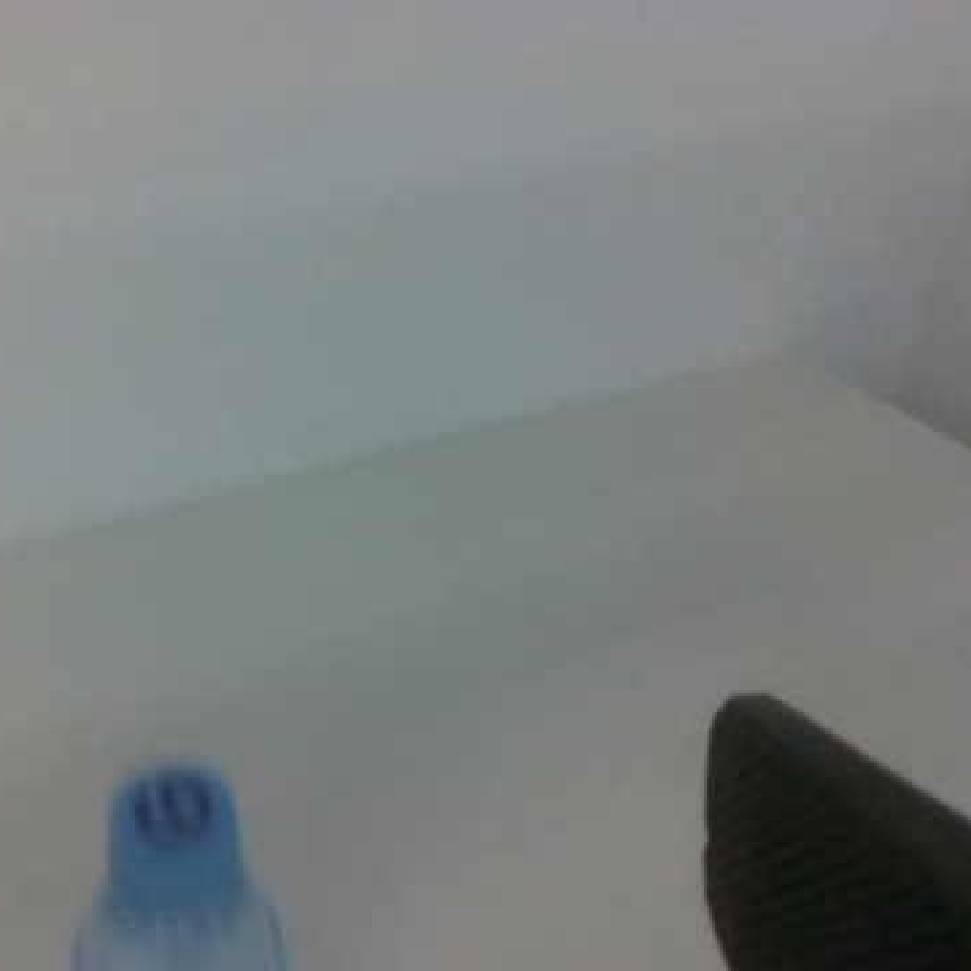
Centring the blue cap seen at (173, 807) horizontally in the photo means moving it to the right.
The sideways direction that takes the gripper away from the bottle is right.
